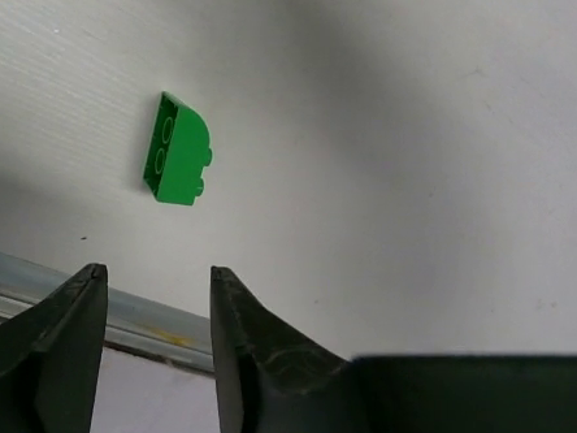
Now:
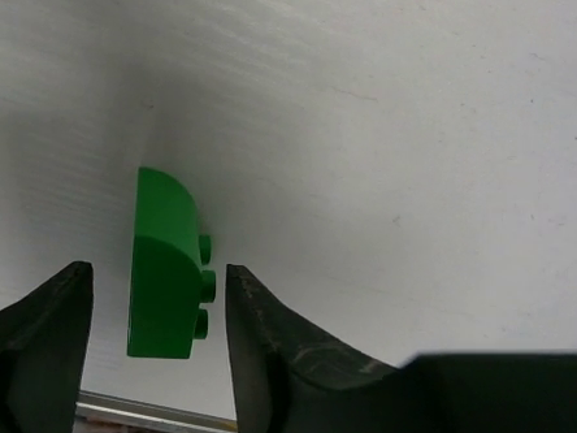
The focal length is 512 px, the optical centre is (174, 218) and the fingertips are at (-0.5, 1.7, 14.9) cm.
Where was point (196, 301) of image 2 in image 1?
[201, 165]
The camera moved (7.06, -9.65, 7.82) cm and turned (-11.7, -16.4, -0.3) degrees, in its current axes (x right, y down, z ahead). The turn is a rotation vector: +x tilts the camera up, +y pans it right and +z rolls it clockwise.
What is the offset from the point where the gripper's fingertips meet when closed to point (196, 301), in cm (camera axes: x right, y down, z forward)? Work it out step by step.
In image 1: (201, 165)
Lens distortion: small
Corrected for the turn = (201, 165) rotated by (11.7, 16.4, 0.3) degrees = (361, 49)
Disparity in y = 49 - 301 = -252 px
Pixels from centre = 49 - 218 = -169 px
Depth = (focal length * move down - pixels from centre * move ahead) / disparity = (512 * (-9.65) - (-169) * 7.82) / (-252) = (-4940.8 - (-1321.58)) / (-252) = -3619.22 / (-252) = 14.4 cm
Right of the camera = (x - centre x) * depth / focal length = (196 - 174) * 14.4 / 512 = 0.6 cm
Down from the camera = (y - centre y) * depth / focal length = (301 - 218) * 14.4 / 512 = 2.3 cm
From the fingertips = (right, down, depth) - fingertips = (0.6, 2.3, 14.4) - (-0.5, 1.7, 14.9) = (1.1, 0.6, -0.5) cm
Between the fingers? yes
